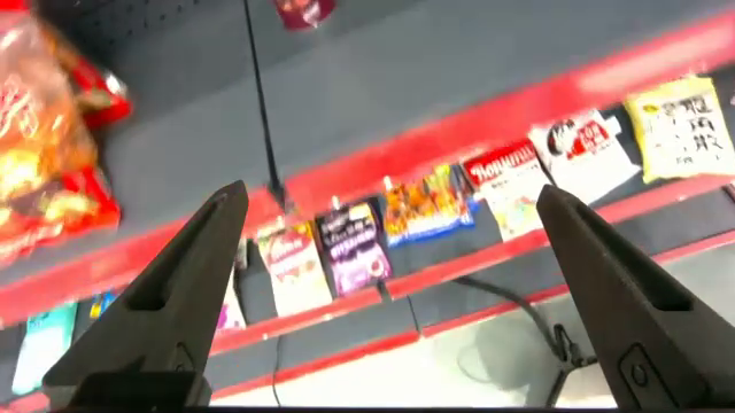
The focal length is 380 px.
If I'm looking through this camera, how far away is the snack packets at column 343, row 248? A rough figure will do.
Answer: About 719mm
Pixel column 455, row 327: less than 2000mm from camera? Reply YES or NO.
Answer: YES
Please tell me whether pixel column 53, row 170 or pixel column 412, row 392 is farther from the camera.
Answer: Pixel column 412, row 392
